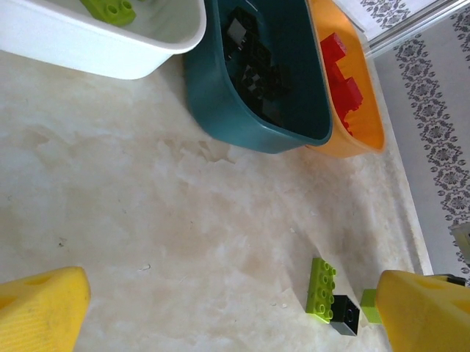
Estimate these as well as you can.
If you push the lime green lego at (x=320, y=300) sideways from its left side, as seen from the camera, does it move away from the gripper or toward the gripper?
Answer:
away from the gripper
To hold on to the white tub at (x=56, y=32) for as long as possible while panning, which way should the camera go, right or left?
Answer:
left
